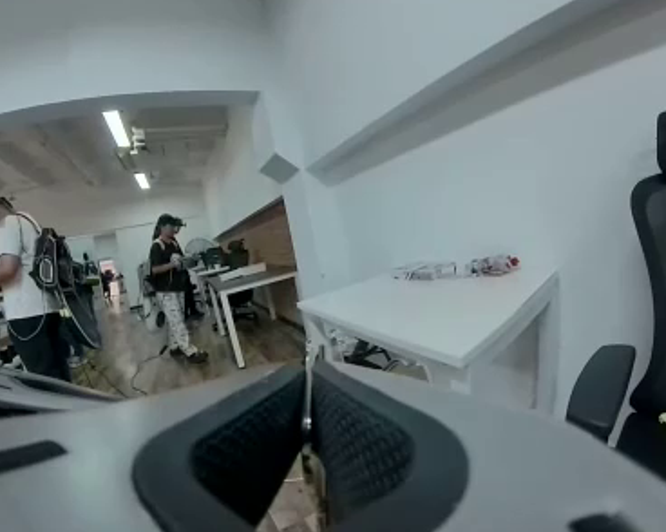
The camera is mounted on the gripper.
What is the distance between the spot at (140, 223) and the spot at (147, 53), measured point to point? Answer in metres. 4.95
Tell me the distance between the spot at (143, 4) and the spot at (256, 143). Answer in metres. 1.45
Depth-wise, the spot at (147, 53) or the spot at (140, 223): which comes first? spot at (147, 53)
The spot at (391, 232) from the spot at (295, 114), distance? Answer in metres. 1.05
